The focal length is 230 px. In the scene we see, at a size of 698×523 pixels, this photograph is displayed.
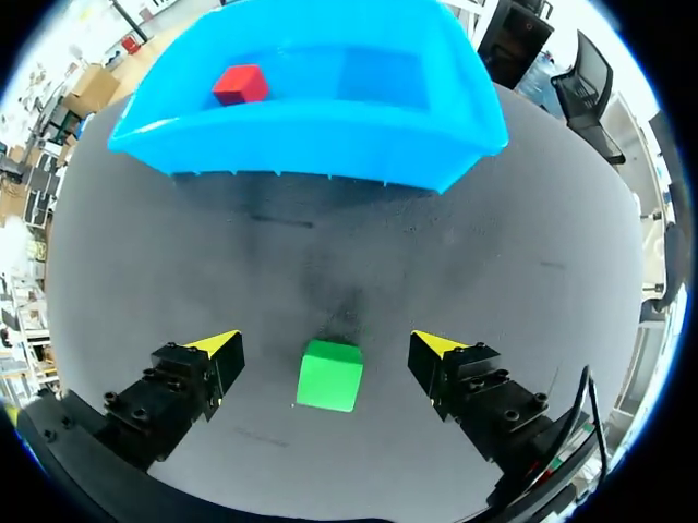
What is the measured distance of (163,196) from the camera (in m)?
0.143

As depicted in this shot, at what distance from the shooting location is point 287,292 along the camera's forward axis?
131 millimetres

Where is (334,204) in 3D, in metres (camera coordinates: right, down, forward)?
(-0.001, -0.030, 0.135)

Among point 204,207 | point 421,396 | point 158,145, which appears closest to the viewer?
point 158,145

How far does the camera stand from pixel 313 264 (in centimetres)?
13.2

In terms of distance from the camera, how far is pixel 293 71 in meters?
0.148

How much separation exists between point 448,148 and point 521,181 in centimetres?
10.6

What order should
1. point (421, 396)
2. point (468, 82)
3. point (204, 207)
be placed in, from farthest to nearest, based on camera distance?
point (204, 207) → point (421, 396) → point (468, 82)

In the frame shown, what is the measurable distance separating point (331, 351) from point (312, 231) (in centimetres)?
6.8

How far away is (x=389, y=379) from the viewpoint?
12.2 centimetres

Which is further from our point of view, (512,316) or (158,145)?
(512,316)

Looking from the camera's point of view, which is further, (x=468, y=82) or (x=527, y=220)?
(x=527, y=220)

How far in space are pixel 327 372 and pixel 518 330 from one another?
13.3cm

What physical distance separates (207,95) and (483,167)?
9.67 inches

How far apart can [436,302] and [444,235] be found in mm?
40

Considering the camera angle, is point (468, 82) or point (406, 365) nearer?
point (468, 82)

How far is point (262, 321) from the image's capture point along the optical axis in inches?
5.13

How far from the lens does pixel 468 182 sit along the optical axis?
0.428 ft

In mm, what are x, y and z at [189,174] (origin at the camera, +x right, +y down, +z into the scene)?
(-113, -62, 144)

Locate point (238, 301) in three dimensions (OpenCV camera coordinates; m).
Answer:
(-0.061, 0.029, 0.132)

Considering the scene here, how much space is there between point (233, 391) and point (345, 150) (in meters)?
0.164

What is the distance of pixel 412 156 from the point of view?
0.098 meters

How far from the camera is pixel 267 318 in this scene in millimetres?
130
